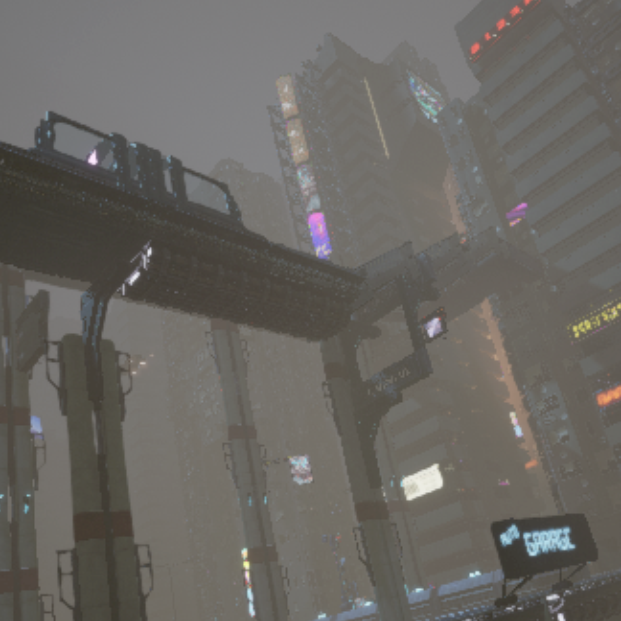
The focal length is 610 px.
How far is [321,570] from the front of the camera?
75768mm

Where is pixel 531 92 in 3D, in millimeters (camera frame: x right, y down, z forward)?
(20720, -19658, 58366)

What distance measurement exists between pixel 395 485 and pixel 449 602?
1219 cm

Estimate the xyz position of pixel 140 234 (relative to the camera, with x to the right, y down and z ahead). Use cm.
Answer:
(-666, -281, 2656)

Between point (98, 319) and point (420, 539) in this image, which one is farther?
point (420, 539)

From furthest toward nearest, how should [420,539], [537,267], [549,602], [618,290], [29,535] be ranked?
[420,539] > [537,267] > [618,290] > [29,535] > [549,602]

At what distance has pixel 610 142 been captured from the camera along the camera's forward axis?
170 feet

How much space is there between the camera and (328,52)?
86.4 meters

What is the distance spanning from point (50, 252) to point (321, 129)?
58.6 m

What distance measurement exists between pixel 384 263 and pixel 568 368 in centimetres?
2459

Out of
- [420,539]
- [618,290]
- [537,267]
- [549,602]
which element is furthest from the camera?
[420,539]

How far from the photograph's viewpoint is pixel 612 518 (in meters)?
46.0

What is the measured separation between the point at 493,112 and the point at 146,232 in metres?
45.0

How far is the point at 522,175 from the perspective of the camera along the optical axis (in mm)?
57231

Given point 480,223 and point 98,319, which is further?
point 480,223

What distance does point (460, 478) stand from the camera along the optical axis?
58.2 metres

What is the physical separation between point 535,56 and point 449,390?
32.9 m

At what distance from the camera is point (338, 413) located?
36849mm

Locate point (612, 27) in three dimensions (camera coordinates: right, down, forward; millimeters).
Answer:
(26247, -23928, 54503)

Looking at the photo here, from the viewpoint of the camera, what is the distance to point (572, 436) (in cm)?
4884

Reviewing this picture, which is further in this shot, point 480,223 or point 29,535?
point 480,223

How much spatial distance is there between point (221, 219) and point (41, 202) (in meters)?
7.58

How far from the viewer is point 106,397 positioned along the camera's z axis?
90.8ft
